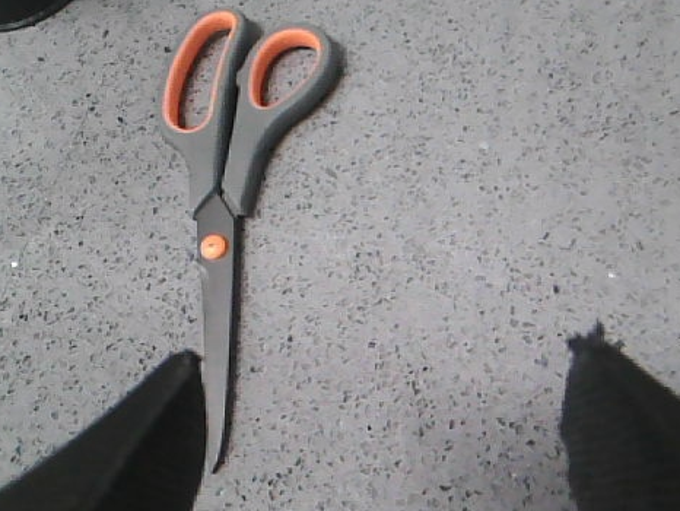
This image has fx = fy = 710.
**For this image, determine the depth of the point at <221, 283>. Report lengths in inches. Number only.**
11

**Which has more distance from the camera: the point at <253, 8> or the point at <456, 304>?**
point at <253, 8>

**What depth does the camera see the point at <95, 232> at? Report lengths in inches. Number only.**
12

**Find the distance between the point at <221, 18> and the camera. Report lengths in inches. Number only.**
13

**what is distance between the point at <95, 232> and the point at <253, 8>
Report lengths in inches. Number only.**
5

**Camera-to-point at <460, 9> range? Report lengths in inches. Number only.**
12

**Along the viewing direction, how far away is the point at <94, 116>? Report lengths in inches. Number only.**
13

